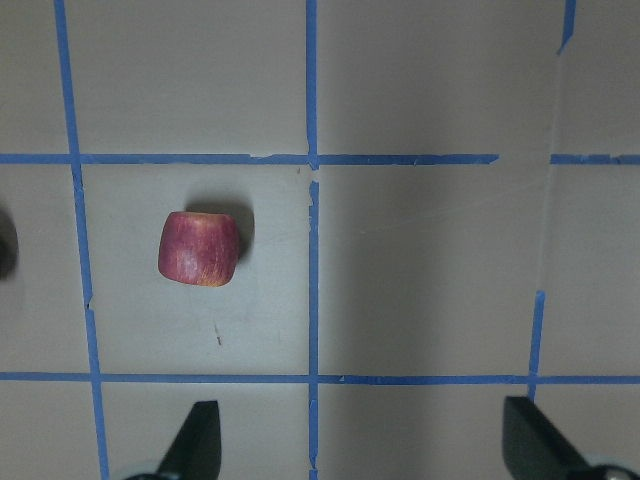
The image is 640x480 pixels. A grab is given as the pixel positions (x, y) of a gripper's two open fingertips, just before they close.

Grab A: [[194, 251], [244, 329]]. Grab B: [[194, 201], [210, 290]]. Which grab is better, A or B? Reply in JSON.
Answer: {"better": "B", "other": "finger_hits_object"}

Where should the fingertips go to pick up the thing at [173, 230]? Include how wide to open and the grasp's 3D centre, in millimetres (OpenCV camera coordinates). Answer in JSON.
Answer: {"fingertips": [[154, 233], [248, 254]], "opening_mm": 90, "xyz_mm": [-114, 2, 437]}

